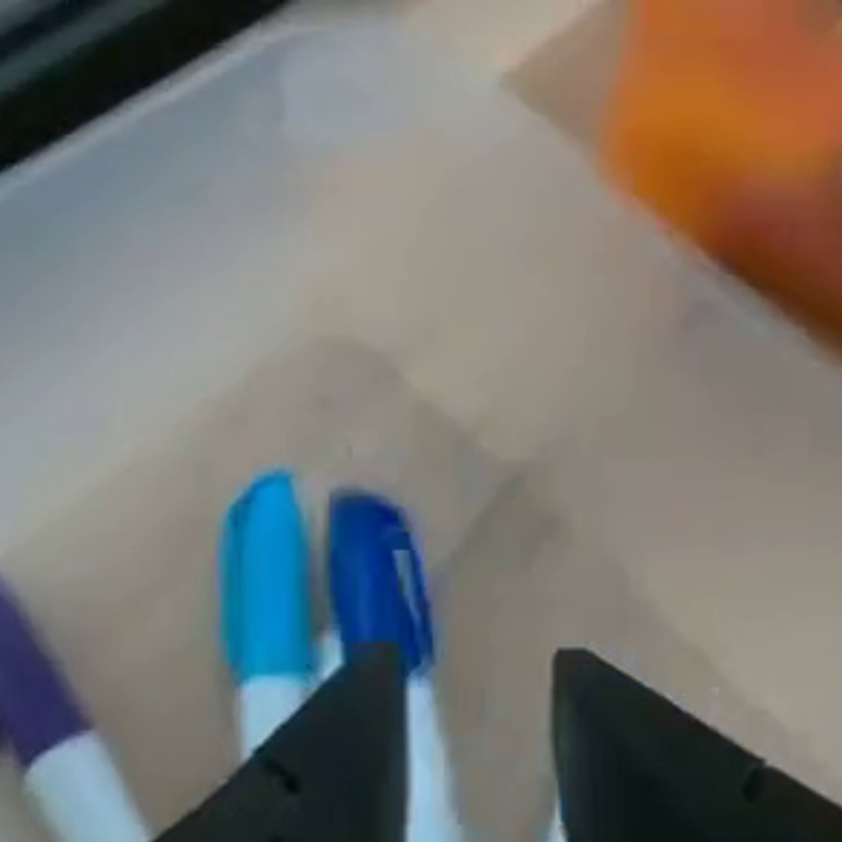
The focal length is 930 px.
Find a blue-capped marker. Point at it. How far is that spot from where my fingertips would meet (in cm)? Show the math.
Where the fingertips would meet: at (492, 686), depth ~ 11.0 cm
Blue-capped marker: at (267, 625), depth ~ 15.2 cm
Forward = object depth - fingertip depth = 15.2 - 11.0 = 4.2 cm
Right of the fingertips ~ -3.3 cm
Down from the fingertips ~ -0.2 cm
Total distance = sqrt(forward**2 + right**2 + down**2) = sqrt(4.2**2 + (-3.3)**2 + (-0.2)**2) = 5.3 cm
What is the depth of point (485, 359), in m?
0.195
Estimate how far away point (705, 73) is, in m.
0.185
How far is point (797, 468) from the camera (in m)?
0.194
